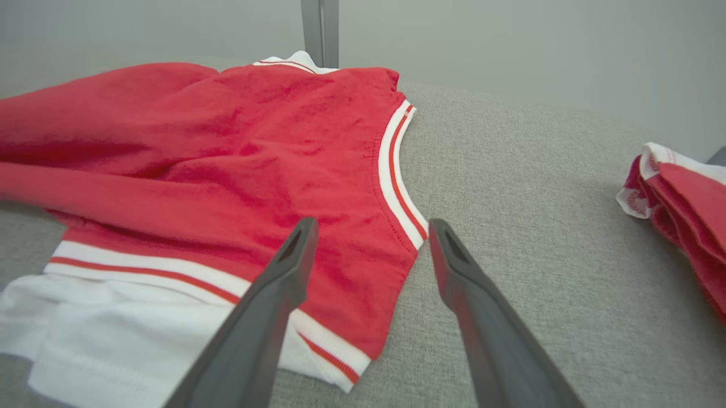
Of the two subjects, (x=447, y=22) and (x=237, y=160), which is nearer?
(x=237, y=160)

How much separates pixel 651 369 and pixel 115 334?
0.247 meters

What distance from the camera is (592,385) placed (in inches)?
4.77

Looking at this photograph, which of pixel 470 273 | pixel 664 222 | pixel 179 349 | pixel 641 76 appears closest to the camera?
pixel 470 273

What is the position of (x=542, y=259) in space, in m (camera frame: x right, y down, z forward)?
(0.108, 0.035, 0.165)

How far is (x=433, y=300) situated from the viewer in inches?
5.68

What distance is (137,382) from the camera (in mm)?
110

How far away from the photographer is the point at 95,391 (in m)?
0.108

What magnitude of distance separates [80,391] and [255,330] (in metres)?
0.112

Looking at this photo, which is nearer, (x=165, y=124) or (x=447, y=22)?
(x=165, y=124)

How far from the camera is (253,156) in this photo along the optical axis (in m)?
0.179

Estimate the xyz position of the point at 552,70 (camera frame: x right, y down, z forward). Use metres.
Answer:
(0.392, -0.268, 0.564)

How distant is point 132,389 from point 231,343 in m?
0.093

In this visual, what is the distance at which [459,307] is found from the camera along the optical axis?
0.080m

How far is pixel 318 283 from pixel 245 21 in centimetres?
67.2

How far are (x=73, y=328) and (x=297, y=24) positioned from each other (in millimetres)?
644

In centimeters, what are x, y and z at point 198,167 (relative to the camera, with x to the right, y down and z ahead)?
(-10.2, -2.1, 17.4)

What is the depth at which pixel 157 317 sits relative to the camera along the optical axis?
118mm

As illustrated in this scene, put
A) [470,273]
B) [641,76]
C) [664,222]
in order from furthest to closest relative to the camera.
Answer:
[641,76]
[664,222]
[470,273]

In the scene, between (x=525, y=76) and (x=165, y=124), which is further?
(x=525, y=76)

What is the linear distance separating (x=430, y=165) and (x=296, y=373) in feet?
0.540

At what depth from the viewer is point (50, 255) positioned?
0.148 m

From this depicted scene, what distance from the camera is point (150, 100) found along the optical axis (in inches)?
7.85
